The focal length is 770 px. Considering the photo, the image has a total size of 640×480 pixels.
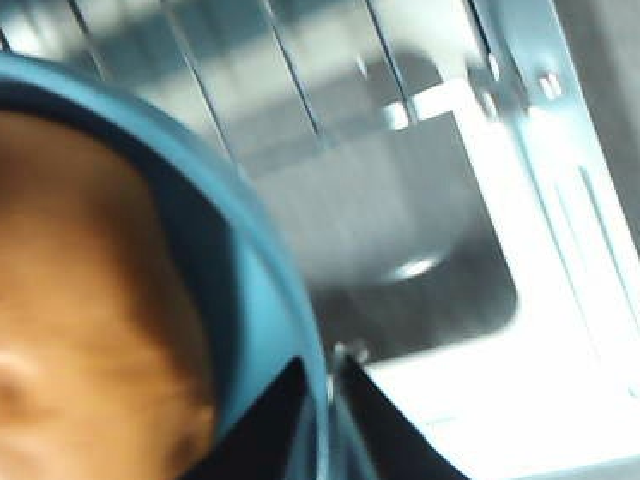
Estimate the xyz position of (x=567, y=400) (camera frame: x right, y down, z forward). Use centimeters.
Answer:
(7.3, 4.7, 23.0)

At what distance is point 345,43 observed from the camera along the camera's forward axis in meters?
0.226

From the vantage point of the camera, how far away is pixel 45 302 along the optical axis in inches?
4.55

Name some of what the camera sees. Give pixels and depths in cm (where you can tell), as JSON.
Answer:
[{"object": "bowl", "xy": [261, 283]}, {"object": "potato", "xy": [4, 318], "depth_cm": 11.5}]

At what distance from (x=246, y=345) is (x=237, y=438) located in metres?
0.039

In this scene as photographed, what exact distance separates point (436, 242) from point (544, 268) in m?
0.056

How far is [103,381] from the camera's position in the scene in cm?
11.9

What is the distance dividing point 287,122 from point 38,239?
16.4 centimetres

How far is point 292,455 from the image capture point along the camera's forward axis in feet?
0.316

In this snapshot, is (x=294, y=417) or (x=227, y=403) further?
(x=227, y=403)

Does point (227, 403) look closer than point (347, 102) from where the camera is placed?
Yes

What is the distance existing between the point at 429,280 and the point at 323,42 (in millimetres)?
96

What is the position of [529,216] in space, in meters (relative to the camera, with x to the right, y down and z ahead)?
(0.059, -0.007, 0.218)

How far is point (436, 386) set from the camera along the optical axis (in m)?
0.242

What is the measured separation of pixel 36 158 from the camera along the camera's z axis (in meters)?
0.118

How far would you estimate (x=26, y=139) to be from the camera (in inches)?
4.68

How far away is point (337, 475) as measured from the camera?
0.360 feet
